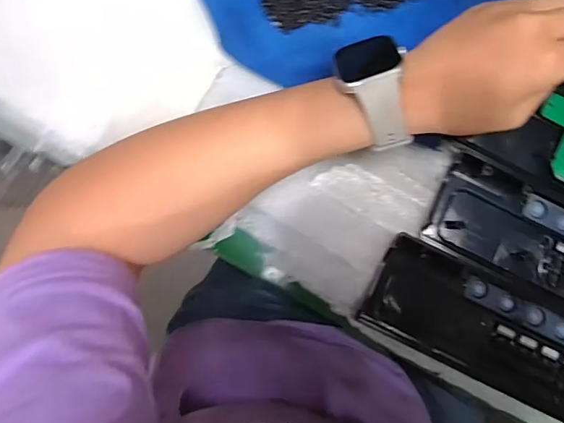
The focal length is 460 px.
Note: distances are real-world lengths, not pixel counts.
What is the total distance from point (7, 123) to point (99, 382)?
21.3cm

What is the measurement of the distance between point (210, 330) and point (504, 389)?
10.30 inches

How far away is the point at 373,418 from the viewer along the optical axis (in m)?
0.435

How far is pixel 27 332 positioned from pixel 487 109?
25.9 centimetres

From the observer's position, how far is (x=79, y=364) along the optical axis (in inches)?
9.18

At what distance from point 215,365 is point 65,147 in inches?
9.03

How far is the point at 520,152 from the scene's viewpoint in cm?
31.1

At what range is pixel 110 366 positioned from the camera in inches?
9.48

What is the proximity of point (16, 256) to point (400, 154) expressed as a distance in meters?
0.241

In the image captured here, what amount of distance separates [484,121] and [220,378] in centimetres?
32.3

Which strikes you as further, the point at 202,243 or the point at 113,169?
the point at 202,243

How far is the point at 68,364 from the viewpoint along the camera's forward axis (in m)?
0.232

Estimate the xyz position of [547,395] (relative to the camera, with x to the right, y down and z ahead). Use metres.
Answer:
(0.182, 0.124, 0.311)

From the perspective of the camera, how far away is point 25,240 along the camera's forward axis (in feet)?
0.946

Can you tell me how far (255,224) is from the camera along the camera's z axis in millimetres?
337

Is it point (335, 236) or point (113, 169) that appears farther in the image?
point (335, 236)

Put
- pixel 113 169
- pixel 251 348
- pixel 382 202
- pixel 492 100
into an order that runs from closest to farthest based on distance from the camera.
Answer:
pixel 492 100 → pixel 113 169 → pixel 382 202 → pixel 251 348

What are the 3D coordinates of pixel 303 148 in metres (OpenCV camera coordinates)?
(0.013, -0.037, 0.267)

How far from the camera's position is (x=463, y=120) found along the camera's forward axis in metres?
0.255

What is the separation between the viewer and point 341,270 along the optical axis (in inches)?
13.00

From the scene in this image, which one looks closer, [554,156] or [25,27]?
[554,156]

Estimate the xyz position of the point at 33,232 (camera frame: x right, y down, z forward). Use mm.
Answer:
(-139, 10, 290)

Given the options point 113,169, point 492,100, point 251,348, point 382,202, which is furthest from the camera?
point 251,348
